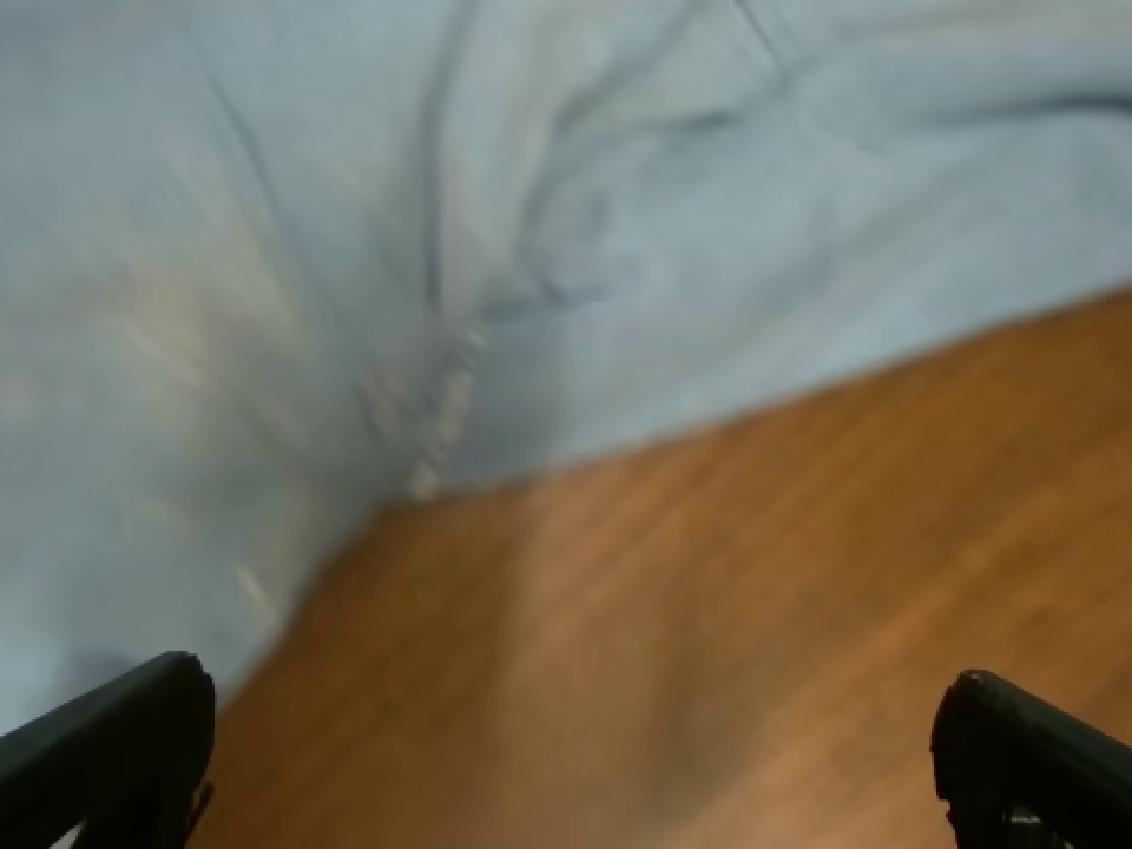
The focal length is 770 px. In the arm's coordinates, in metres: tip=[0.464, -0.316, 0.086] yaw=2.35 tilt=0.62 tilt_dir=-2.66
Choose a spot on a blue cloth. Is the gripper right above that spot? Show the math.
Blue cloth: pixel (291, 258)
Where the gripper would land: (498, 615)
Gap right in the image: about -0.051 m
Gap up in the image: about 0.083 m
Image right, in the arm's axes = (cos(yaw), sin(yaw)) = (cos(2.35), sin(2.35)) = (-0.703, 0.711)
Image up, in the arm's axes = (-sin(yaw), cos(yaw)) = (-0.711, -0.703)
Move = gap right * image right + gap up * image up = -0.051 * (-0.703, 0.711) + 0.083 * (-0.711, -0.703) = (-0.023, -0.095) m
Goal = tip + move = (0.464, -0.316) + (-0.023, -0.095) = (0.441, -0.411) m
Length of the move = sqrt((-0.023)^2 + (-0.095)^2) = 0.098 m
Lined up (within 0.02 m)? 0.098 >= 0.02, so no
